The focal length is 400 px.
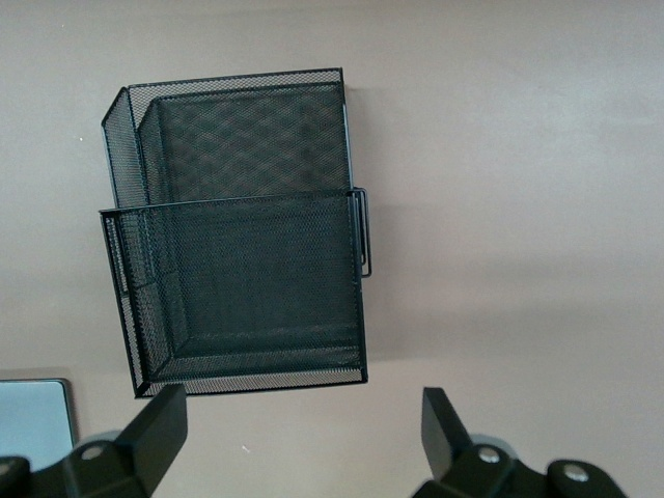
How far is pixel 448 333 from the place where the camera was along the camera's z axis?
22.20 inches

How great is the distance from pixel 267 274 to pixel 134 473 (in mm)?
435

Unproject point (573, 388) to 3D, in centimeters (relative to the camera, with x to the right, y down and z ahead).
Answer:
(34.6, 20.0, 57.6)

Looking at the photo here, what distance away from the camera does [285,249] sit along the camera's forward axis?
0.538 metres

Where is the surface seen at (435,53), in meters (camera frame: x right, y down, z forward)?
(0.127, -0.249, 0.503)

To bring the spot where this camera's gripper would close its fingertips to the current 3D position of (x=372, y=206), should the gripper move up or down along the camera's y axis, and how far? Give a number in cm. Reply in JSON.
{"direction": "up", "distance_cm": 11.8}

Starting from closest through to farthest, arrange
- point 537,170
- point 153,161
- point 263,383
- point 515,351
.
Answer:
1. point 263,383
2. point 153,161
3. point 537,170
4. point 515,351

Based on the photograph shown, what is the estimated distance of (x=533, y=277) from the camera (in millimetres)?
549

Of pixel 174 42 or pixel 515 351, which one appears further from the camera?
pixel 515 351

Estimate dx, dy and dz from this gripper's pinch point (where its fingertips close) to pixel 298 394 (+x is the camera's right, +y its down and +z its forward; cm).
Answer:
(-4.2, 15.0, 41.9)

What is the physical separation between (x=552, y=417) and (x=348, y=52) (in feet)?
1.924

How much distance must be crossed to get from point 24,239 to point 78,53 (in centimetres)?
25.9

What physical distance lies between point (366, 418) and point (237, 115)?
0.460 meters

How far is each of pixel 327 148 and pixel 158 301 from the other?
28.1cm

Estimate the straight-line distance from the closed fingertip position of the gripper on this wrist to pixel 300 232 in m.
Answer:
0.382

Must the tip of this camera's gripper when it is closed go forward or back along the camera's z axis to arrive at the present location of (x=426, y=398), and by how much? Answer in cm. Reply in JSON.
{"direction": "back", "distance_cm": 2.2}

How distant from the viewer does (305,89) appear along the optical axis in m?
0.508

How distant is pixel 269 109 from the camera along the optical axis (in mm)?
512

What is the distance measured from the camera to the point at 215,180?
1.729 ft

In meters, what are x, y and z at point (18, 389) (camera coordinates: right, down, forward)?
(-0.458, 0.201, 0.575)

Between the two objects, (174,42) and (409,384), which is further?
(409,384)

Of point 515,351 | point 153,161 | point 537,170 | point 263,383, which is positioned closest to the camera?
point 263,383

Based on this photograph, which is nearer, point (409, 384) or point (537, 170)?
point (537, 170)

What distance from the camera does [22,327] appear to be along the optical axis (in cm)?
56.7

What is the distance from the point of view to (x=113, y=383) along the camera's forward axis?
1.905 ft

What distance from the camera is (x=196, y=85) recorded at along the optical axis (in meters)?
0.449

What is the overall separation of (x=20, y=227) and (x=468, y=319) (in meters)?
0.629
